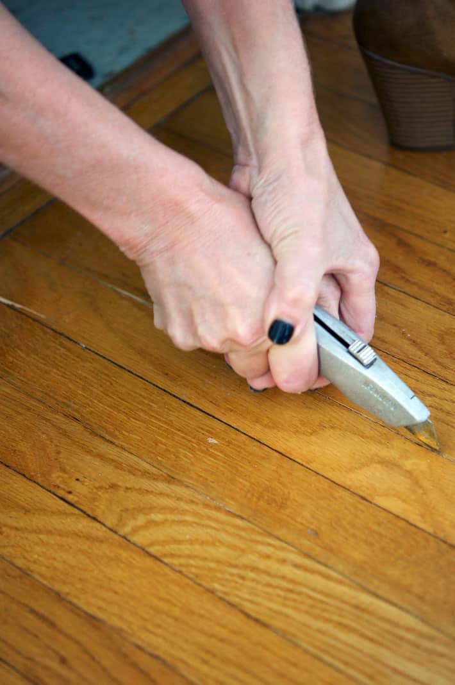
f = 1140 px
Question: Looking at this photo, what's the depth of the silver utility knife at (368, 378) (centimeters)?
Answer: It's 67.6 centimeters away.

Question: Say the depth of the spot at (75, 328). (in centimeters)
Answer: 79.7 centimeters or so.

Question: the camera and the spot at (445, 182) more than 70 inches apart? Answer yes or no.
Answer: No

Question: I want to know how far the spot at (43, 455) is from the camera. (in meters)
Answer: 0.722 meters or so.

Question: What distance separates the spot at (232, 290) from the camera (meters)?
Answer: Roughly 0.682 meters from the viewpoint.

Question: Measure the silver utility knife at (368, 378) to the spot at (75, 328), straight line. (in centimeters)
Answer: It's about 22.8 centimeters.

